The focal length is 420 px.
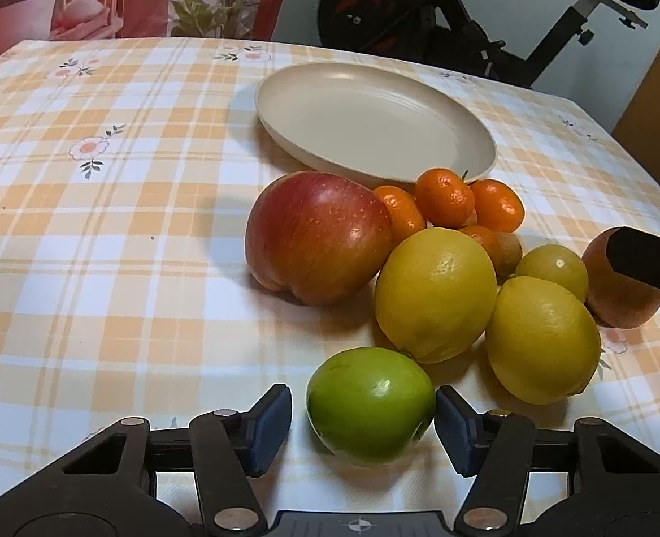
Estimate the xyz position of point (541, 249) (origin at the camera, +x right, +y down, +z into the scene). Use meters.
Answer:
(0.119, -0.012, 0.217)

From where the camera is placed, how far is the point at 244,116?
1.062 ft

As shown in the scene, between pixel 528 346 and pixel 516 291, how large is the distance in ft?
0.090

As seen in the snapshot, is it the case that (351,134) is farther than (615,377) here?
Yes

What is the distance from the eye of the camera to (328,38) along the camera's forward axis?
1.416m

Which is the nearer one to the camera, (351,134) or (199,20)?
(351,134)

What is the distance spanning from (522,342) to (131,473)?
0.162m

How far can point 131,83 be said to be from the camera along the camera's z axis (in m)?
0.342

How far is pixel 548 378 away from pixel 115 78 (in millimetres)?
427

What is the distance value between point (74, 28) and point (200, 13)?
0.319 metres

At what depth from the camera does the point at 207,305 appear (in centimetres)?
19.9

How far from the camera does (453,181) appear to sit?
22.5 cm

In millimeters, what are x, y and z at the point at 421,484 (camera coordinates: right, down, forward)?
(38, 90, 158)

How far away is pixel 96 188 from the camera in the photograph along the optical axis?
0.788ft

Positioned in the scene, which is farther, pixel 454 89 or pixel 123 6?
pixel 123 6

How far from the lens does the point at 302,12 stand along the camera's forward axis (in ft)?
4.694

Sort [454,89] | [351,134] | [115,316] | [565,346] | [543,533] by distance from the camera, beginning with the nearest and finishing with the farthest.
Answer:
[543,533]
[565,346]
[115,316]
[351,134]
[454,89]

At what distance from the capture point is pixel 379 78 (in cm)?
38.2

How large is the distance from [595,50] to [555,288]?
1.397 meters

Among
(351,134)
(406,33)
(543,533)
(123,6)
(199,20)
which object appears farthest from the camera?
(406,33)

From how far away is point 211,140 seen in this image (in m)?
0.293

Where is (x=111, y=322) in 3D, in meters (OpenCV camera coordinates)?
(-0.104, 0.024, 0.181)

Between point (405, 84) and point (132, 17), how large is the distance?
574 mm
